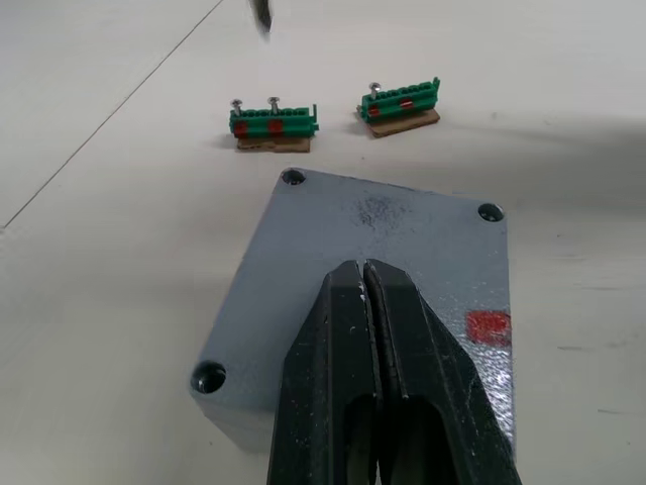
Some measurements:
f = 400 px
<question>Estimate how far from the lens the spot at 356,336 is. Answer in centimeters. No need to be exact.</question>
<answer>Approx. 7 cm</answer>
<question>Depth estimate for the spot at 361,337, please. Answer in centimeters. No need to be exact.</question>
<answer>Approx. 7 cm</answer>
<question>The spot at 490,219 — depth in centimeters? No need to be exact.</question>
<answer>Approx. 12 cm</answer>
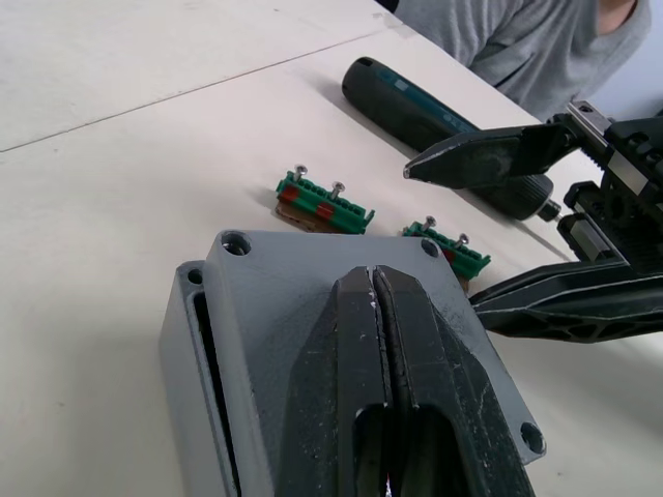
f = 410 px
<question>Estimate how far from the lens the spot at 237,176 is. Answer in centimeters. No need to be exact.</question>
<answer>Approx. 21 cm</answer>
<question>Depth estimate for the spot at 323,27, please. Answer in centimeters. No need to be exact.</question>
<answer>Approx. 39 cm</answer>
<question>The spot at 476,177 — depth in centimeters? No need to be exact.</question>
<answer>Approx. 19 cm</answer>
